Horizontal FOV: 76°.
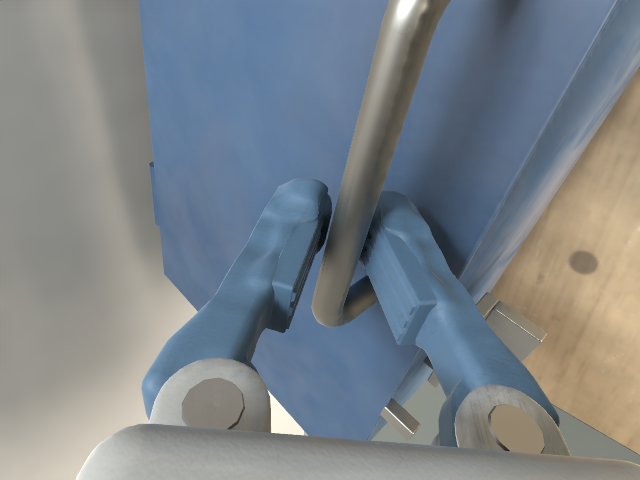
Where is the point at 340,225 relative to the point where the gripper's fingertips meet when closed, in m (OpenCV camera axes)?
(-0.001, 0.004, -0.022)

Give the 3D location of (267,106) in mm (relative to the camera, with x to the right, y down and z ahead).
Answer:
(-21, -54, 166)

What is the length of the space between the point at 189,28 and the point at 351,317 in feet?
0.485

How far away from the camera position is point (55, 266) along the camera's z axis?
1.071 feet

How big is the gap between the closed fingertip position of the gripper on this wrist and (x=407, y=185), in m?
0.026

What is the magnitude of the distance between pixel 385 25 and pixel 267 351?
211 mm

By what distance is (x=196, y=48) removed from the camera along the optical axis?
0.186 m

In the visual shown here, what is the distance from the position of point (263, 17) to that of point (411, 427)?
7.03 inches

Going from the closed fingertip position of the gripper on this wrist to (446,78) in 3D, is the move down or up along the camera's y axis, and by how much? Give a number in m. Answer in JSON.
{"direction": "up", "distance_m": 0.036}

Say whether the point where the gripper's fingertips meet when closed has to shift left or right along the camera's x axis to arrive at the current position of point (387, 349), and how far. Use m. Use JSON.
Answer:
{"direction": "right", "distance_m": 0.022}

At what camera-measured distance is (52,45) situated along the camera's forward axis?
27.1cm

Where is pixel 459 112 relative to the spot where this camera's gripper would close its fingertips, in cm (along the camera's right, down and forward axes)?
(3.2, -2.7, -1.1)

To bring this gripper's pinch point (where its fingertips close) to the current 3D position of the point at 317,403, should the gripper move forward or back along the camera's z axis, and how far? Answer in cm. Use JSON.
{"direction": "forward", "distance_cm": 10.7}

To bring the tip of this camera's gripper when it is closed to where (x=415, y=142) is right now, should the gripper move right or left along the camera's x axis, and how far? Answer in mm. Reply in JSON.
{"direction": "right", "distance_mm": 23}

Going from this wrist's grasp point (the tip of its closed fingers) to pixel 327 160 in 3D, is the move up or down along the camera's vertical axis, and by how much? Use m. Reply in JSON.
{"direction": "up", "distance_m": 0.022}

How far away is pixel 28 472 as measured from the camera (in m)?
0.379

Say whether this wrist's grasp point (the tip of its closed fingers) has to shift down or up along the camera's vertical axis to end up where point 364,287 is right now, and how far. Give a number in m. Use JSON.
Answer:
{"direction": "down", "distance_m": 0.024}

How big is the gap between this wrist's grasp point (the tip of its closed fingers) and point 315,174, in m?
0.043

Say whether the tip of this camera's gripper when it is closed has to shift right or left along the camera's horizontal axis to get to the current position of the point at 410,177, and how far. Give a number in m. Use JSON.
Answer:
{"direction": "right", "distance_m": 0.022}

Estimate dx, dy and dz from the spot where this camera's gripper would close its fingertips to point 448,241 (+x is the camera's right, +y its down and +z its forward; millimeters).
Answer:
(34, 8, 7)
